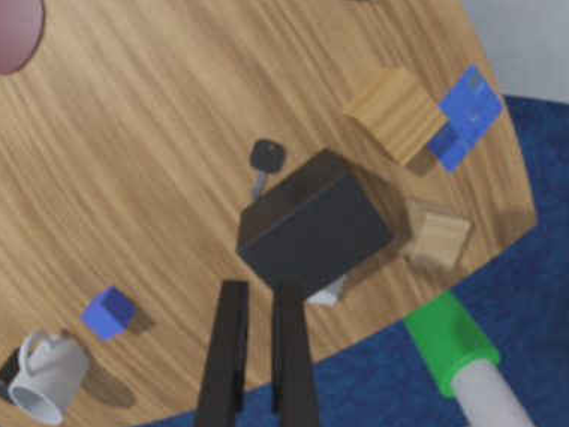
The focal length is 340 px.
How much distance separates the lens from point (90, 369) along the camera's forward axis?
0.350 metres

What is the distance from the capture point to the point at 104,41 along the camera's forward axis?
8.85 inches

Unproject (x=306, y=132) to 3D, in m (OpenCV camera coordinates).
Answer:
(0.017, -0.063, 0.265)

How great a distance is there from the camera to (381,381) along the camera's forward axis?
1385 mm

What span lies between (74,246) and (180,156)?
14.5cm

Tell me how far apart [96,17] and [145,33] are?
1.91 inches

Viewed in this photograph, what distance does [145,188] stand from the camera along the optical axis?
0.894 feet

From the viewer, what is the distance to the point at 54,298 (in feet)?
1.015

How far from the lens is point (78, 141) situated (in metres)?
0.253

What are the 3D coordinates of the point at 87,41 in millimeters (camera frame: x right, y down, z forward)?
(-160, -139, 223)

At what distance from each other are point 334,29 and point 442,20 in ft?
0.320

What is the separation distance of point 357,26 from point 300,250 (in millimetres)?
176

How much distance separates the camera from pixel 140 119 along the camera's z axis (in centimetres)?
25.1

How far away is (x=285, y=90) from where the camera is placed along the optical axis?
0.828 ft
